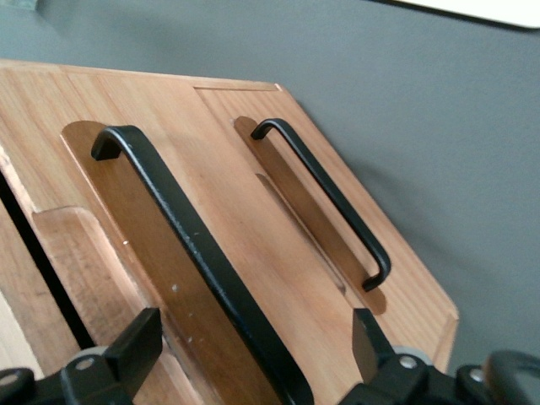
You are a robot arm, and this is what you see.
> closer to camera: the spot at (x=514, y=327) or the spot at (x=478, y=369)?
Going with the spot at (x=478, y=369).
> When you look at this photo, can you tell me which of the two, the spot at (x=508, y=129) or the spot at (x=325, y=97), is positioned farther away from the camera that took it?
The spot at (x=325, y=97) is deeper.
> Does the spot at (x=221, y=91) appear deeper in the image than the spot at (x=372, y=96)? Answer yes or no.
no
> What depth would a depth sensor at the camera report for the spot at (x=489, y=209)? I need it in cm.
31.3 cm.
